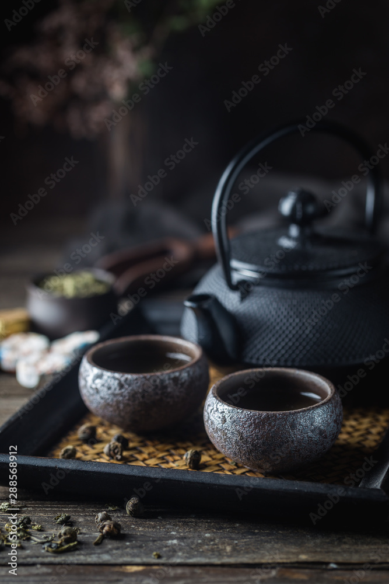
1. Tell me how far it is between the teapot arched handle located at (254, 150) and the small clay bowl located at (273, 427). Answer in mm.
179 millimetres
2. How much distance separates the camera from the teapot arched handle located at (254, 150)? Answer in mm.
541 millimetres
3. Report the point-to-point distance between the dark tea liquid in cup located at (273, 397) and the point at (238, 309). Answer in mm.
79 millimetres
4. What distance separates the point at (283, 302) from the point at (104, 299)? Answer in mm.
181 millimetres
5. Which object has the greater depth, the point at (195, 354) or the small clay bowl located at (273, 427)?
the point at (195, 354)
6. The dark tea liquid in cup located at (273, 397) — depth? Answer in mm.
488 millimetres
